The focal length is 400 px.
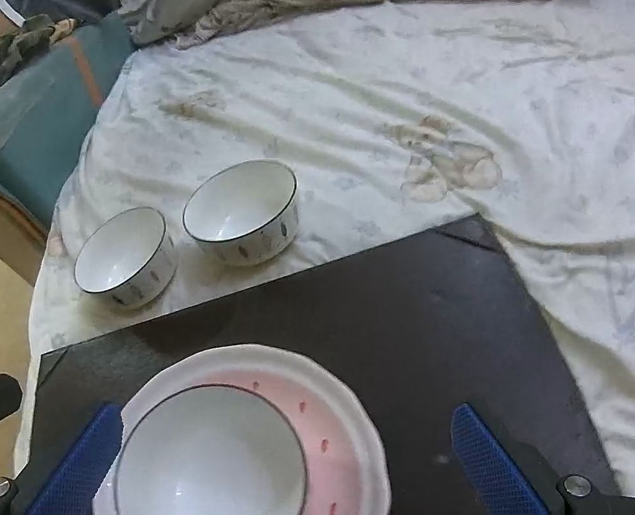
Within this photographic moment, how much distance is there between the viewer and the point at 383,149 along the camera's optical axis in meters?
0.431

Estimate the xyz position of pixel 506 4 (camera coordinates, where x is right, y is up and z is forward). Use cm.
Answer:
(39.8, 53.0, 63.9)

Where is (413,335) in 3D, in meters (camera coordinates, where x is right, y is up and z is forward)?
(0.072, -0.057, 0.288)

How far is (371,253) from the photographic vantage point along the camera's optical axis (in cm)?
34.8

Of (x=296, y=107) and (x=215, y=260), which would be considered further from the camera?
(x=296, y=107)

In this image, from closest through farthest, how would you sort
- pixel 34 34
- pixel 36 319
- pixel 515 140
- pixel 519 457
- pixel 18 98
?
pixel 519 457
pixel 515 140
pixel 36 319
pixel 18 98
pixel 34 34

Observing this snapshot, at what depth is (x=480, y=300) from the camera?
291 millimetres

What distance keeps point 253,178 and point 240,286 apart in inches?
4.53

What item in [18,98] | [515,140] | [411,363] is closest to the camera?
[411,363]

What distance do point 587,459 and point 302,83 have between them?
58.0 centimetres

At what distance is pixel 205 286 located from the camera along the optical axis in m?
0.372

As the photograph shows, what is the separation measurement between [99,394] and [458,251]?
0.349m

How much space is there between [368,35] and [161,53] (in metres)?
0.654

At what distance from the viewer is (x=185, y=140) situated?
546 millimetres

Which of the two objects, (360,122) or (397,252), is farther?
(360,122)

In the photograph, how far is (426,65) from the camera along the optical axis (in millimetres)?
503

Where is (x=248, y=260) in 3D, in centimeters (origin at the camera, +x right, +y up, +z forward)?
(-6.2, -0.2, 35.6)

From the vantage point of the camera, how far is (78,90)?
26.80 inches

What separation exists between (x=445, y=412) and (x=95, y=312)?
1.181ft

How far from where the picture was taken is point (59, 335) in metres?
0.378

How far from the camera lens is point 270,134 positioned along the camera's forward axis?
491 mm

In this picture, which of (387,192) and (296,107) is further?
(296,107)

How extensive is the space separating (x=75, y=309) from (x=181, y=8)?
0.962m
